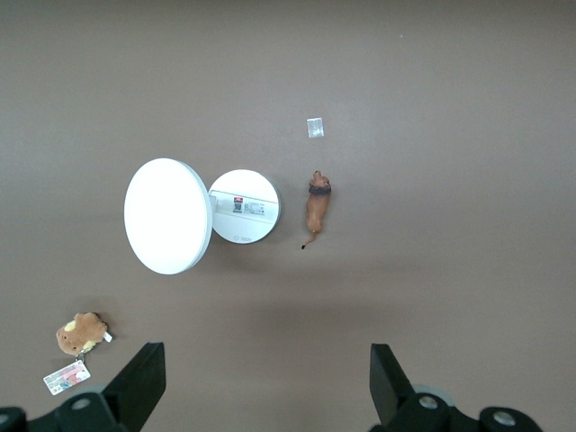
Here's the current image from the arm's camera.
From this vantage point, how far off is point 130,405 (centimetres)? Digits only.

11.8

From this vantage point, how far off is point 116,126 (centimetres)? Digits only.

58.7

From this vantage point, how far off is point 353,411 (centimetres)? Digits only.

60.1

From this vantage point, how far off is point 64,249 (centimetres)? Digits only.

61.4

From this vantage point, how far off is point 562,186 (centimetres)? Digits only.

54.2

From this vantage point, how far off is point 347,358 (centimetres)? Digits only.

59.3

